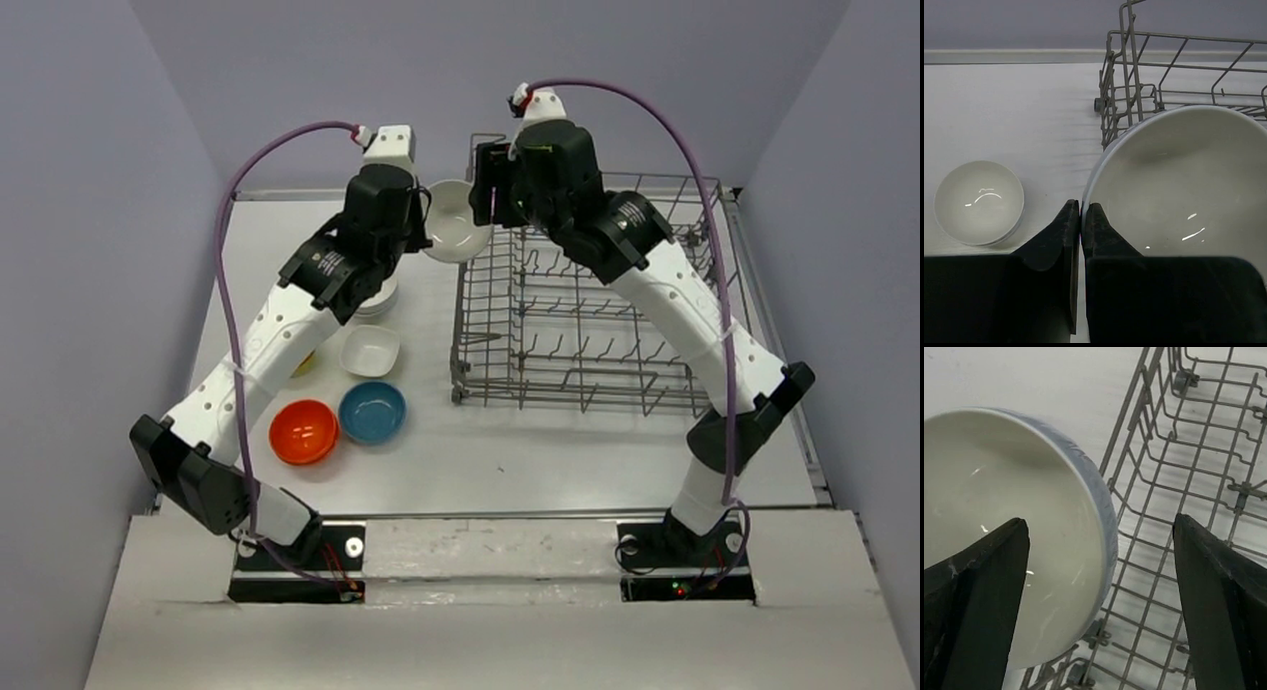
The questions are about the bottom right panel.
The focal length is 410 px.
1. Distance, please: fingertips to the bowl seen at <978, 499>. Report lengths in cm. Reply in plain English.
roughly 9.7 cm
